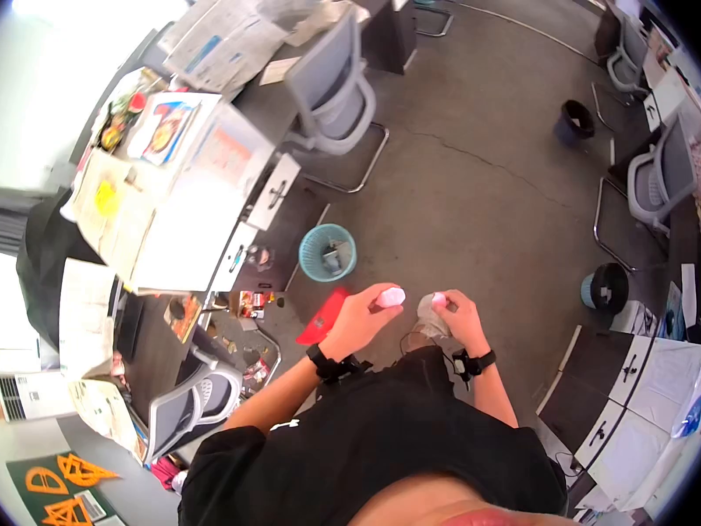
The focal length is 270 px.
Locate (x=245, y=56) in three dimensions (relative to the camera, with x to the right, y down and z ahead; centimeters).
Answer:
(-46.4, -94.8, 89.0)

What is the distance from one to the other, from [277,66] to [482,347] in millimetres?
1299

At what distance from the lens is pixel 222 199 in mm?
794

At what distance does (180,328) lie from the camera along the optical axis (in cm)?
91.3

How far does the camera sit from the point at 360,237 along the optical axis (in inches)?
63.27

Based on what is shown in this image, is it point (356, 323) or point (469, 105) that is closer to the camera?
point (356, 323)

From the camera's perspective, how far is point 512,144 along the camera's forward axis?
1.407m

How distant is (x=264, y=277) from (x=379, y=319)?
0.896 metres

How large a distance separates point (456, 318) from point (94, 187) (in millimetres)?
1179

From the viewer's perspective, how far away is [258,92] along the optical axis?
0.945m

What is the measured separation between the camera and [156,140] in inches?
23.63

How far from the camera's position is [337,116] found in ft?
3.479

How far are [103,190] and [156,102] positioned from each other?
0.392 meters

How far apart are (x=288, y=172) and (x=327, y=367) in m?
0.777

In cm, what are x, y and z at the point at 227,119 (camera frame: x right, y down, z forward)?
(-34.9, -41.6, 63.9)

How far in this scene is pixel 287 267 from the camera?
1.359 m

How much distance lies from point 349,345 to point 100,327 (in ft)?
4.003

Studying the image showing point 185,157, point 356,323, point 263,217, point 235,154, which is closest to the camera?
point 356,323

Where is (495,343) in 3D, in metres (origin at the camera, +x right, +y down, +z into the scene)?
(0.924, 0.506, 1.473)

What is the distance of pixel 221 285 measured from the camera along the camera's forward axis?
100.0 cm

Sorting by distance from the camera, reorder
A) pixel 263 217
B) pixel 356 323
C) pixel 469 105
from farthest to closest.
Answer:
1. pixel 469 105
2. pixel 263 217
3. pixel 356 323

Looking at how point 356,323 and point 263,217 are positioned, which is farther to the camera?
point 263,217
